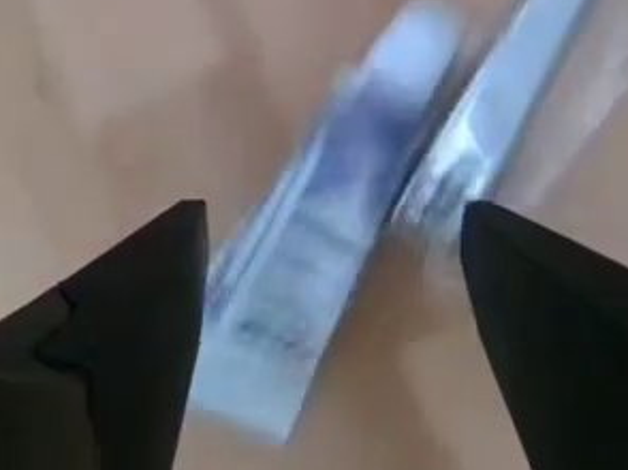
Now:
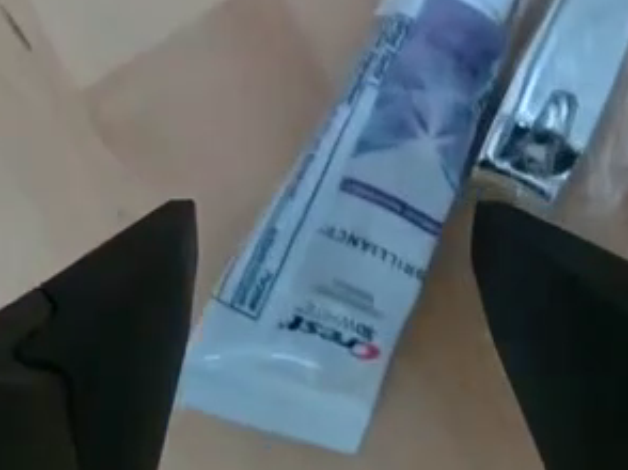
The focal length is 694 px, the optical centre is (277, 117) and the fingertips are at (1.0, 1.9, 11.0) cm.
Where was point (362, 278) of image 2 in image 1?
[302, 292]
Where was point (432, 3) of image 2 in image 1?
[372, 82]
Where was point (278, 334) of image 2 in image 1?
[234, 334]
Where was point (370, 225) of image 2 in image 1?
[312, 250]
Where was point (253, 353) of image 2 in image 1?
[212, 347]
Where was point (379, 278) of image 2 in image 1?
[315, 293]
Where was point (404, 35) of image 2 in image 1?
[349, 106]
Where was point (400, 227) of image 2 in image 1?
[334, 253]
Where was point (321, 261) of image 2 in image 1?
[272, 277]
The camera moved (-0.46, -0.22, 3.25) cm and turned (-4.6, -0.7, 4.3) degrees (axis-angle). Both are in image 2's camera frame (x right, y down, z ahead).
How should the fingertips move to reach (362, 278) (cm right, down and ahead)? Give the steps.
In image 1: (302, 292)
Lens distortion: small
Corrected for the turn = (302, 292) rotated by (4.6, 0.7, -4.3) degrees = (321, 231)
Parallax in y = 231 - 278 = -47 px
Pixels from centre = 231 - 117 = 114 px
Depth = (focal length * move down - pixels from centre * move ahead) / parallax = (694 * (-0.22) - 114 * 3.25) / (-47) = (-152.68 - 370.5) / (-47) = -523.18 / (-47) = 11.1 cm
Right of the camera = (x - centre x) * depth / focal length = (362 - 277) * 11.1 / 694 = 1.4 cm
Down from the camera = (y - centre y) * depth / focal length = (278 - 117) * 11.1 / 694 = 2.6 cm
Offset = (right, down, depth) - fingertips = (1.4, 2.6, 11.1) - (1.0, 1.9, 11.0) = (0.4, 0.7, 0.1) cm
Between the fingers? yes
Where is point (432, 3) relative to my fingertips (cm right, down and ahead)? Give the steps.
In image 1: (372, 82)
Lens distortion: small
Corrected for the turn = (372, 82) rotated by (4.6, 0.7, -4.3) degrees = (376, 18)
Parallax in x = 376 - 432 = -56 px
Pixels from centre = 376 - 277 = 99 px
Depth = (focal length * move right - pixels from centre * move ahead) / parallax = (694 * (-0.46) - 99 * 3.25) / (-56) = (-319.24 - 321.75) / (-56) = -640.99 / (-56) = 11.4 cm
Right of the camera = (x - centre x) * depth / focal length = (432 - 277) * 11.4 / 694 = 2.5 cm
Down from the camera = (y - centre y) * depth / focal length = (3 - 117) * 11.4 / 694 = -1.9 cm
Offset = (right, down, depth) - fingertips = (2.5, -1.9, 11.4) - (1.0, 1.9, 11.0) = (1.5, -3.8, 0.4) cm
Between the fingers? no
